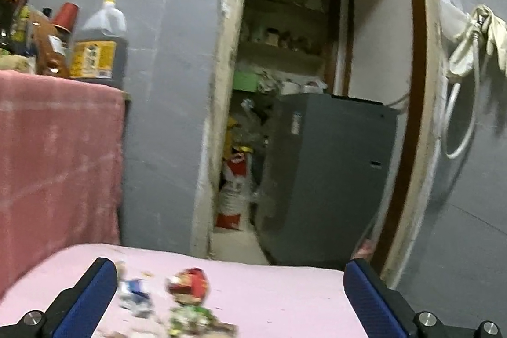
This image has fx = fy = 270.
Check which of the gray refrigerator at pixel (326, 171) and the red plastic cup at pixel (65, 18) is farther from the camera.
The gray refrigerator

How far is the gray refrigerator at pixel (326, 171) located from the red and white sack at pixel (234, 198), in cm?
Approximately 69.1 cm

